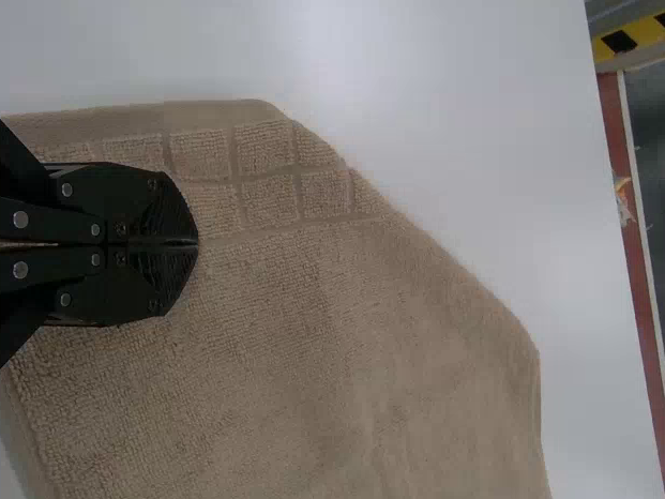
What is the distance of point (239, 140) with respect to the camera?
8.37 inches

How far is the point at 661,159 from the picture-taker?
2.670 meters

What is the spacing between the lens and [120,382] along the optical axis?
187 millimetres

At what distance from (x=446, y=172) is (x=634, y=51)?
2098 millimetres

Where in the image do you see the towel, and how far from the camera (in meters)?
(282, 344), 0.228 meters

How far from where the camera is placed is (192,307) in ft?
0.665

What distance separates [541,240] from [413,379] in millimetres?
183

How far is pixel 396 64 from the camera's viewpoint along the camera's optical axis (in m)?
0.276

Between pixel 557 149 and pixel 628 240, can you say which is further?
pixel 628 240

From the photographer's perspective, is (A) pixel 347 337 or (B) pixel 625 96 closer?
(A) pixel 347 337

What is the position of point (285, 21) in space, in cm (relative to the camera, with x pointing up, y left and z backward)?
(12.6, 2.6, -23.0)

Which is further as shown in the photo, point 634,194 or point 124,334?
point 634,194

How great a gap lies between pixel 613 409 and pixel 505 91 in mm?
347

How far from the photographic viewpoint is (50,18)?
173 mm

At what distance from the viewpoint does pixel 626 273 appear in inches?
18.27

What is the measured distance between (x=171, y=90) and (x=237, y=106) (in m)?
0.032

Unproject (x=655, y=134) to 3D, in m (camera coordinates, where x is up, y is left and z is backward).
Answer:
(0.736, -2.066, -2.637)

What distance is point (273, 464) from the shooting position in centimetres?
22.3
